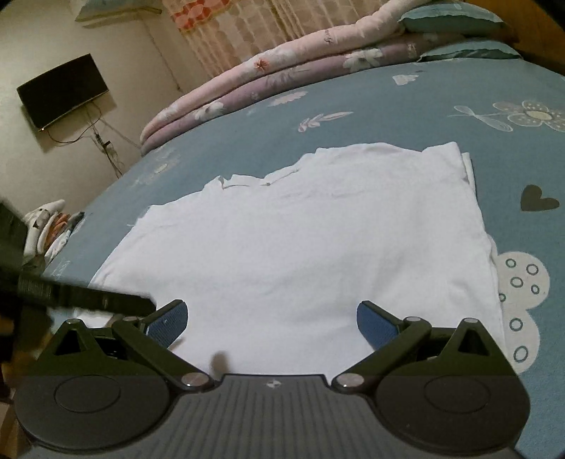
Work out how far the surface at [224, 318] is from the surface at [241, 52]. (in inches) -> Straight line: 108.0 inches.
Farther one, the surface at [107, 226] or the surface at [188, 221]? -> The surface at [107, 226] is further away.
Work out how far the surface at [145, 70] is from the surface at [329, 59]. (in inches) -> It's about 81.2 inches.
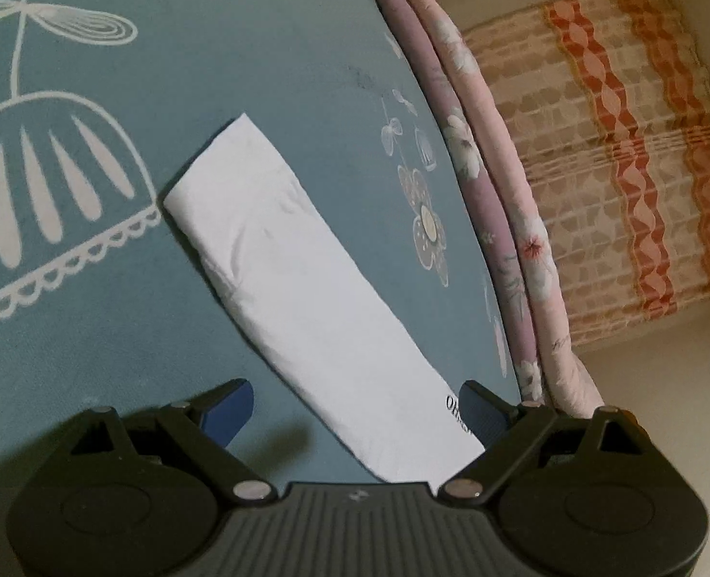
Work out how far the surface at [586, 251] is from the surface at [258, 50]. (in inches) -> Straight line: 97.7 inches.
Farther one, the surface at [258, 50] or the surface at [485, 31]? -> The surface at [485, 31] is further away.
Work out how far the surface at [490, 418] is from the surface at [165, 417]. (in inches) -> It's about 4.0 inches.
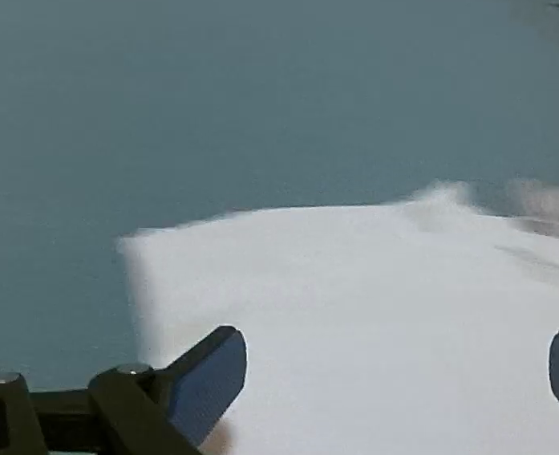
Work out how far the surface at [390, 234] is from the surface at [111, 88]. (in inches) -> Straight line: 6.2 inches.
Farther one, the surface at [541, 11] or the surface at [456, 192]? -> The surface at [541, 11] is further away.
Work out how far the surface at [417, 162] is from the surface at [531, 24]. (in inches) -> It's about 17.2 inches.
